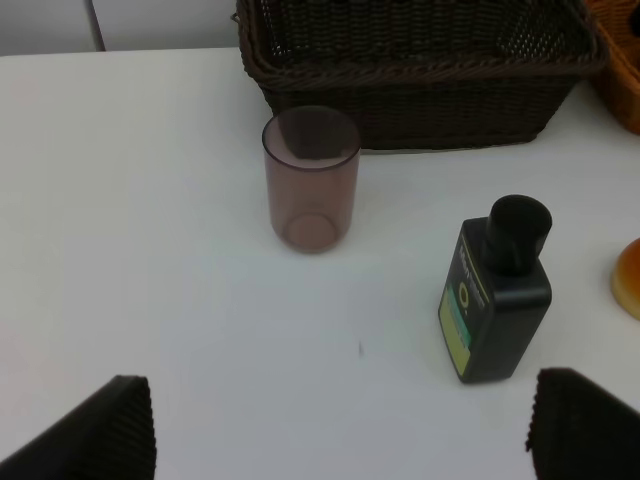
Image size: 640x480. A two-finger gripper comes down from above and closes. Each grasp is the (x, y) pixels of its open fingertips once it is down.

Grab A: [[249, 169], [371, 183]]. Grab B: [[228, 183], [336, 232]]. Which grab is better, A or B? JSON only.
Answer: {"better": "A", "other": "slips"}

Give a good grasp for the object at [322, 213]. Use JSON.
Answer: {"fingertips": [[249, 168], [371, 172]]}

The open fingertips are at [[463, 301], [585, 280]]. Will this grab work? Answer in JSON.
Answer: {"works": false, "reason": "slips"}

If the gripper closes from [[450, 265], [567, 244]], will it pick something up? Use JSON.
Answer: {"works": true}

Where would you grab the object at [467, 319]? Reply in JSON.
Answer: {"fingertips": [[446, 249], [556, 231]]}

